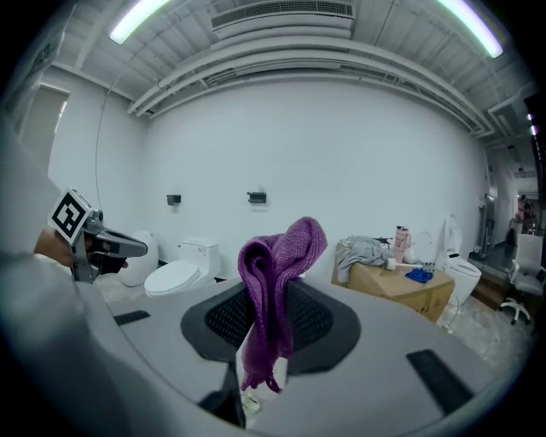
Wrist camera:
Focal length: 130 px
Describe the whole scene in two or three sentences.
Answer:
A purple cloth hangs in the middle of the view, in front of the dark gripper. Behind it is a plain white wall with white toilets, and a wooden cabinet to the right with cloths, a pink bottle and other items on top. On the left, a hand holds another gripper with a black and white square marker, and pipes and bright lights run across the ceiling.
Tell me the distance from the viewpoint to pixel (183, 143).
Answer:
Around 1.33 meters.
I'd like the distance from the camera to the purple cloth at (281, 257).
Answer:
Around 0.09 meters.
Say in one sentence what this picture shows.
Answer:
A wide-angle wrist or gripper camera view shows a purple cloth held up in front of a white-walled room with toilets and a cluttered wooden cabinet.
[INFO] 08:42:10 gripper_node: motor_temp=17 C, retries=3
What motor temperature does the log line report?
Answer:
17 C
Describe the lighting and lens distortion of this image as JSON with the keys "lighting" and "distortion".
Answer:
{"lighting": "bright, from ceiling tube lights", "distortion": "strong fisheye curve with dark corners"}
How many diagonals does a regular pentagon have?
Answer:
A regular pentagon has five diagonals.
